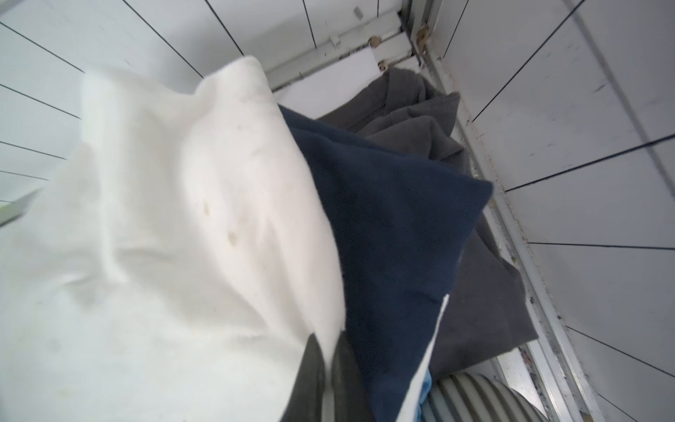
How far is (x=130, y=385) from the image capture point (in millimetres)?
109

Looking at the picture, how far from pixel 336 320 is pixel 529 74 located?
212 mm

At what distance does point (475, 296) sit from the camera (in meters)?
0.174

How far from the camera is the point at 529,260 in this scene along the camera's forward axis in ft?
0.790

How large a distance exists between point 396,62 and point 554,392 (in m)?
0.341

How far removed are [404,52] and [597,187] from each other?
0.677ft

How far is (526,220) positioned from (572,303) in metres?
0.076

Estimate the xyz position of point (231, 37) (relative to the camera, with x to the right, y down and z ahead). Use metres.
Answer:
(-0.095, -0.158, 0.233)

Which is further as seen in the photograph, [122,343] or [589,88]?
[589,88]

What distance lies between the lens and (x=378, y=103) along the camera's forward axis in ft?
0.772

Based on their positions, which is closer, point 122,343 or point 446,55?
point 122,343

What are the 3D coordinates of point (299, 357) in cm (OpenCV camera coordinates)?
(-1.3, 6.3, 10.8)

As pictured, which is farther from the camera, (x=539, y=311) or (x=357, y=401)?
(x=539, y=311)

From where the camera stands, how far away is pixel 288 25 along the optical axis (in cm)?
24.2

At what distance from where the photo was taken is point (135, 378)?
0.109m

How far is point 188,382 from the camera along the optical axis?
0.105 metres

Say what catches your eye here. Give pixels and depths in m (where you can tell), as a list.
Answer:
- ribbed grey-white bowl [475,398]: 0.165 m
- crumpled cream-white shirt [183,237]

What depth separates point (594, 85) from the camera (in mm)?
136
